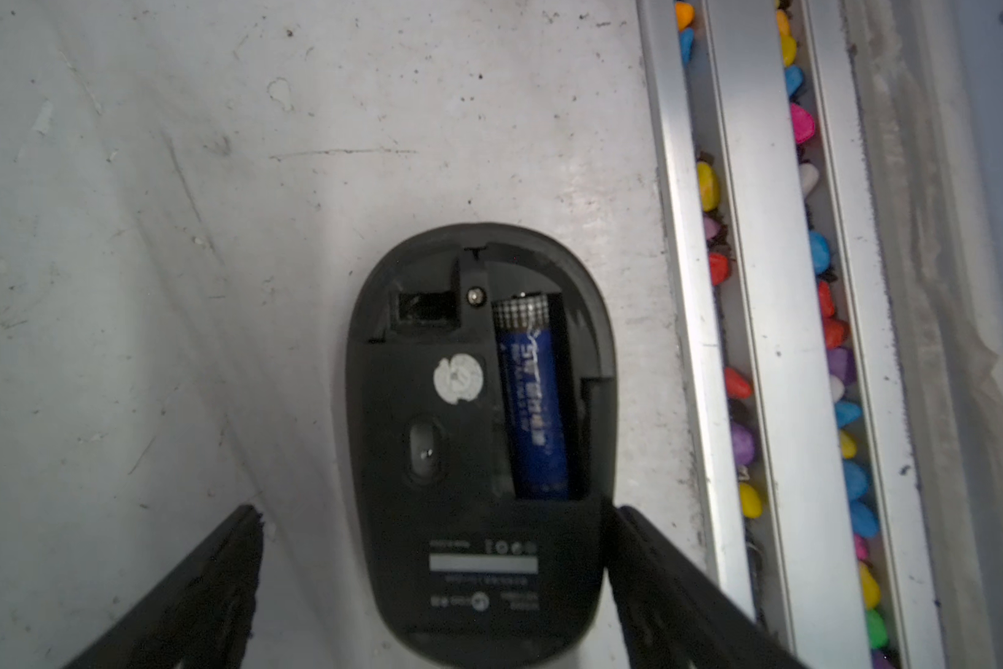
How wide is the blue battery from the gripper's point of view? Tell me briefly.
Answer: The blue battery is roughly 1.2cm across.
How far off is the blue battery from whoever took this picture? Tell me briefly.
Answer: From where the picture was taken, the blue battery is about 9.3cm away.
